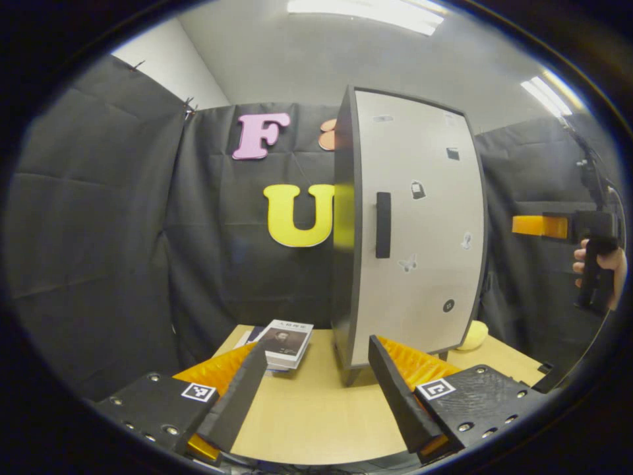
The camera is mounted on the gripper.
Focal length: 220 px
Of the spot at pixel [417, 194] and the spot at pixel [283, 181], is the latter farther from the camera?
Yes

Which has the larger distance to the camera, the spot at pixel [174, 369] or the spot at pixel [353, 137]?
The spot at pixel [174, 369]

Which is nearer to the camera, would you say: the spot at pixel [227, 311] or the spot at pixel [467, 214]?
The spot at pixel [467, 214]

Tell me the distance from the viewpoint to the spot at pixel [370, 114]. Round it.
44 cm

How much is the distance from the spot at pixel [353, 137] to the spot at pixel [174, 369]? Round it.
133 cm

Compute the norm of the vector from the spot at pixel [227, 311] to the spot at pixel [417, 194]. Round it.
101 cm

